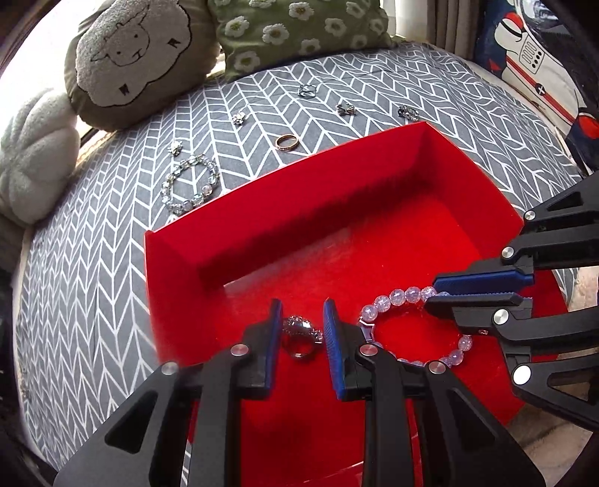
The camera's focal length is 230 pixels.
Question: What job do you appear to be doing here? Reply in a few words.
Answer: Sorting jewelry

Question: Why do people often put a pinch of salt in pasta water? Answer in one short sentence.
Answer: Salt seasons the pasta as it cooks, giving it more flavor.

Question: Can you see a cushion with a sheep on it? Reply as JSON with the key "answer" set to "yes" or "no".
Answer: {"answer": "yes"}

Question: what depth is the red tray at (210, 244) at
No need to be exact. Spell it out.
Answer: fourteen centimetres

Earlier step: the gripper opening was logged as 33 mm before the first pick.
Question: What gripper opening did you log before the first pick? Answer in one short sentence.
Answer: The gripper opening was logged as 33 mm.

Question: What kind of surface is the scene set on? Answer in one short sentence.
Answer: Things are resting on a grey fabric with a white zigzag-like pattern.

